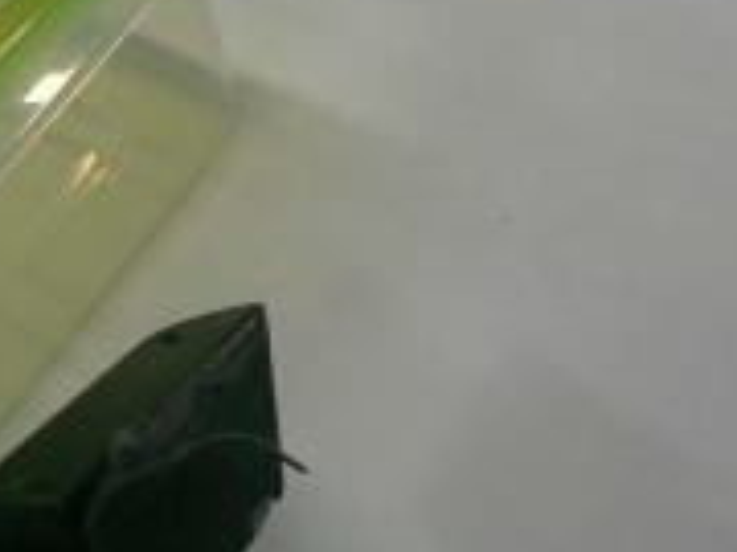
The camera depth at the spot at pixel 251,255 is 14.8 cm.
The camera depth at the spot at pixel 505,276 is 13.3 cm.
The 3D distance between the spot at pixel 718,443 and the spot at pixel 280,59 comes to 10.2 cm.
Looking through the camera, the spot at pixel 141,145 is about 16.5 cm away.
In terms of distance to the camera, between the spot at pixel 718,443 and the spot at pixel 280,59 the larger belongs to the spot at pixel 280,59.
The distance from the camera to the spot at pixel 6,267 is 16.0 cm.
